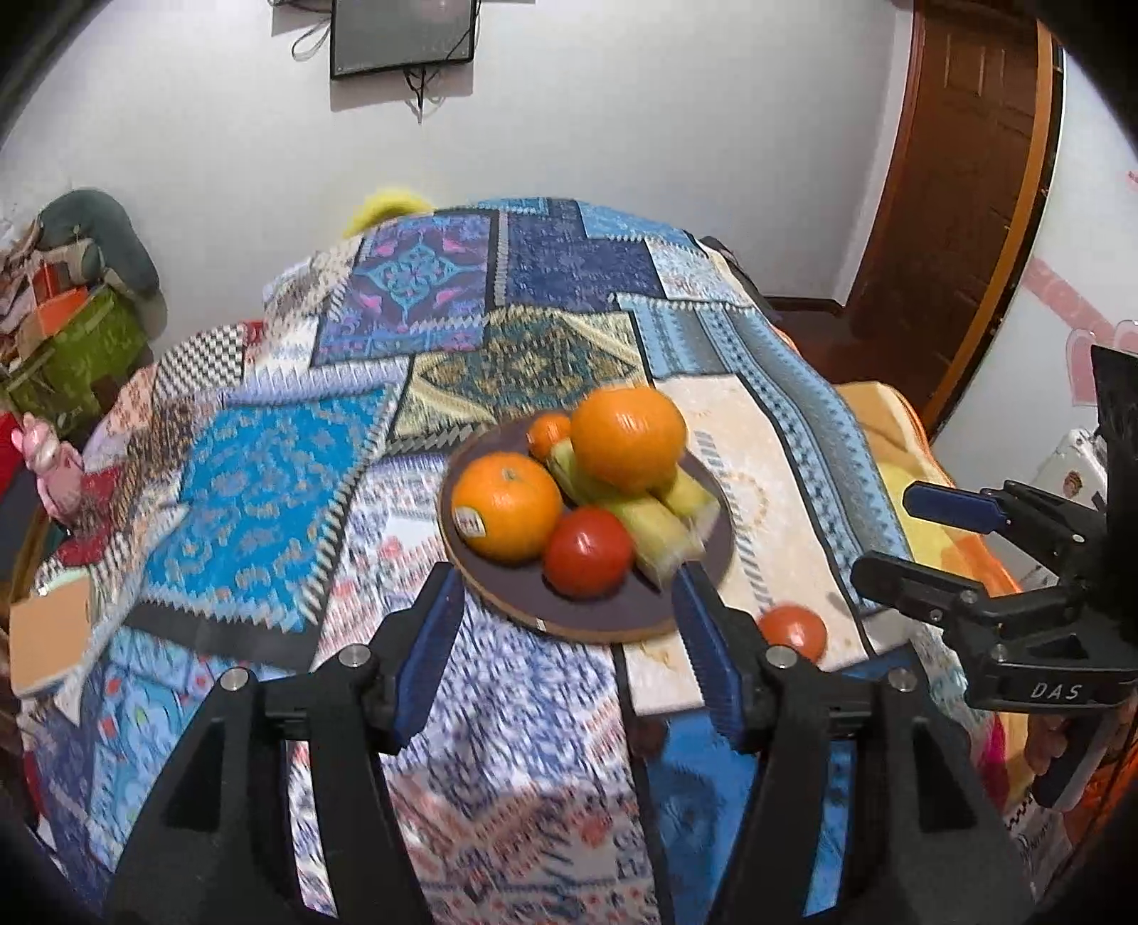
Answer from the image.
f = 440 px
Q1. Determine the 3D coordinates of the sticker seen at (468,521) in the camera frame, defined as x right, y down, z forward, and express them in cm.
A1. (-5.4, 3.3, 22.7)

